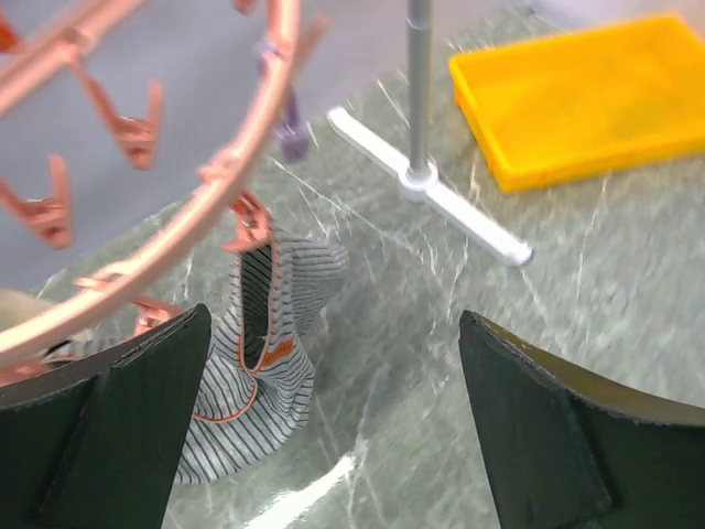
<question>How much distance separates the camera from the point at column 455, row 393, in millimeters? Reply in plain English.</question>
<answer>From the viewpoint of this photo, the point at column 455, row 393 is 485 millimeters away.</answer>
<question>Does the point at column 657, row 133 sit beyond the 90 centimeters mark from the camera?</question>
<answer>no</answer>
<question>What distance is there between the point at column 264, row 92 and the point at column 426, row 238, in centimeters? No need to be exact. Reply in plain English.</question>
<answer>A string stretched from the point at column 264, row 92 to the point at column 426, row 238 would measure 42 centimeters.</answer>
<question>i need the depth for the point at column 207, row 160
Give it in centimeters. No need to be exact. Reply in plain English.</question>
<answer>The estimated depth of the point at column 207, row 160 from the camera is 65 centimeters.</answer>
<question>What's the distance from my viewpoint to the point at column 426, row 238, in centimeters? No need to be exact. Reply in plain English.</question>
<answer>From where the picture was taken, the point at column 426, row 238 is about 58 centimeters away.</answer>
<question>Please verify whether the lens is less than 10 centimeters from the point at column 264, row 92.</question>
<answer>no</answer>
